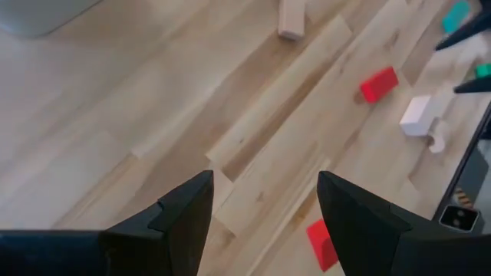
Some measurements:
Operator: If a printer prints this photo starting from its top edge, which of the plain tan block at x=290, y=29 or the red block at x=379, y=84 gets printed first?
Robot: the plain tan block
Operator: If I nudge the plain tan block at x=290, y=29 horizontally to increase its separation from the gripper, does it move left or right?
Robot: right
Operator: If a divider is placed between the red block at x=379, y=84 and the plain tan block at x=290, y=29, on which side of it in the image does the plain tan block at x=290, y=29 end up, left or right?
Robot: left
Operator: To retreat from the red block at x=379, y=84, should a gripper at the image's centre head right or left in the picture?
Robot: left
